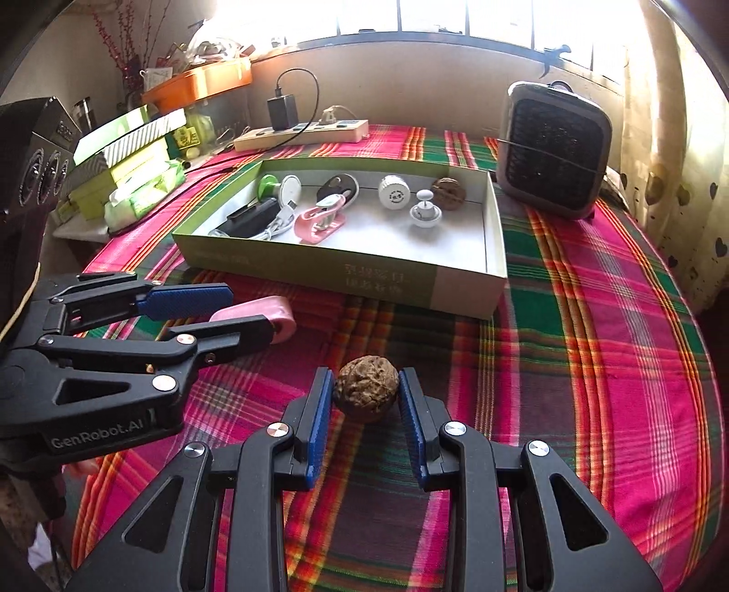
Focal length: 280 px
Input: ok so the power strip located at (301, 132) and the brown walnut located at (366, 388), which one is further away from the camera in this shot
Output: power strip
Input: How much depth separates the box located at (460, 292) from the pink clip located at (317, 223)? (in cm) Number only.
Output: 6.2
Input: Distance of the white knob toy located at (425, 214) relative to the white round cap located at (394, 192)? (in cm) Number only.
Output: 3.7
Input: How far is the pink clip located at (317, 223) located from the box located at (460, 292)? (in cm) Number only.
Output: 12.0
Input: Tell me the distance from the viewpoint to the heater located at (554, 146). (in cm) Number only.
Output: 18.5
